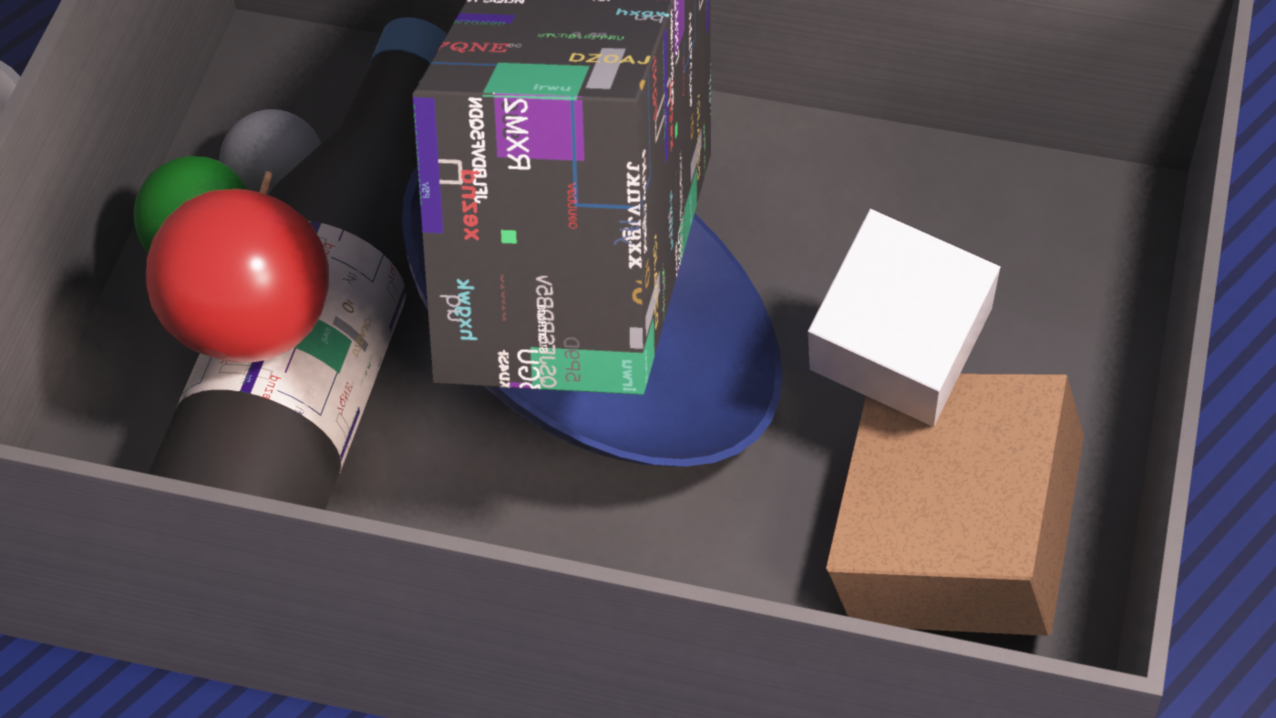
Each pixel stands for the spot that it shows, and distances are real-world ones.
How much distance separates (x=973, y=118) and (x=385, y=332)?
25.0cm

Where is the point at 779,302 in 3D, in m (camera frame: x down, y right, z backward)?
(-0.021, 0.053, -0.886)

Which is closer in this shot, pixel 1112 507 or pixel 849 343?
pixel 849 343

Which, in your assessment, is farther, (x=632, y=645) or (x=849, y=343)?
(x=849, y=343)

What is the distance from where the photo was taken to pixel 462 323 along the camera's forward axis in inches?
27.99

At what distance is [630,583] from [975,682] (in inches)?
4.04

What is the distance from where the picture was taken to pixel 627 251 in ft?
2.268

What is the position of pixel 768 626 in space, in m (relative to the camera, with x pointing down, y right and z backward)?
(0.077, 0.037, -0.680)

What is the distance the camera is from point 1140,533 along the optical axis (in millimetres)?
802

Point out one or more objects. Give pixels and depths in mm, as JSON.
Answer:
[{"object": "box", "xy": [560, 187], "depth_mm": 684}]

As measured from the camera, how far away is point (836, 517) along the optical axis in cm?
83.1

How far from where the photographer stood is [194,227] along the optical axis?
2.495 feet

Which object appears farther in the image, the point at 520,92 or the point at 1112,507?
the point at 1112,507

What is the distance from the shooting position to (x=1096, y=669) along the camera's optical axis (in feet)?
2.175

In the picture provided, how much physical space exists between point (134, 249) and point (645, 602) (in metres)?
0.315

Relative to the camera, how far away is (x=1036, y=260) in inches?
35.28

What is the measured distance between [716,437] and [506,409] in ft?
0.268

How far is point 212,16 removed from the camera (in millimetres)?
955
